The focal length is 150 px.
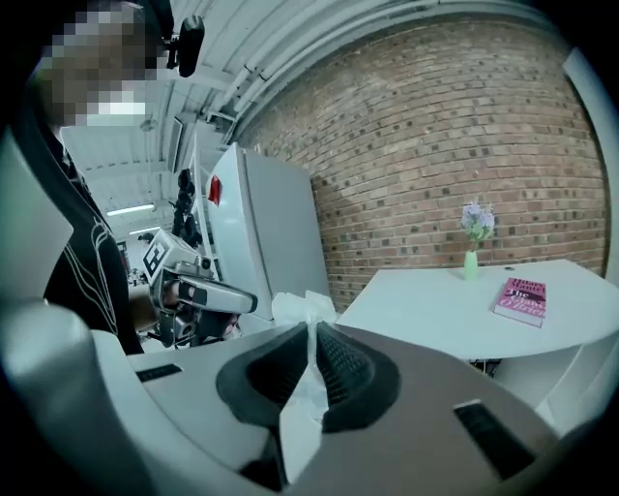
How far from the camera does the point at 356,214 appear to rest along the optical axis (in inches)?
37.49

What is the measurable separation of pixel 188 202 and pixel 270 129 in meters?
1.17

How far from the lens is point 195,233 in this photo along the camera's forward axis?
102.5 centimetres

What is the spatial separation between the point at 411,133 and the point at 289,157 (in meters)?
0.98

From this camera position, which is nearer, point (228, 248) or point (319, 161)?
point (228, 248)

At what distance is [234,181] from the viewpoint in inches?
23.85

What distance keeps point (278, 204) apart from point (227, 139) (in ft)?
5.92

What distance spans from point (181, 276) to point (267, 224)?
0.58 m

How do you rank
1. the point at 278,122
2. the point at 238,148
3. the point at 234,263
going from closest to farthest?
the point at 238,148 < the point at 234,263 < the point at 278,122

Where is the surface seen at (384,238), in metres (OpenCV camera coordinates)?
(0.462, -0.061, 0.873)

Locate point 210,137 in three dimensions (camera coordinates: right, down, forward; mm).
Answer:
(-1370, -1500, 1445)

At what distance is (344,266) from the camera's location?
42.85 inches

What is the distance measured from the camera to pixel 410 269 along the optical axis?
2.608ft

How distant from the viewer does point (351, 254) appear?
1.03 m

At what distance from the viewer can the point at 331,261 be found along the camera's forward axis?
114.9cm

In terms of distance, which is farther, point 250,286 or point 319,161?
point 319,161

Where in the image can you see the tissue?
(302, 311)

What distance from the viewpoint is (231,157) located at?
1.937ft
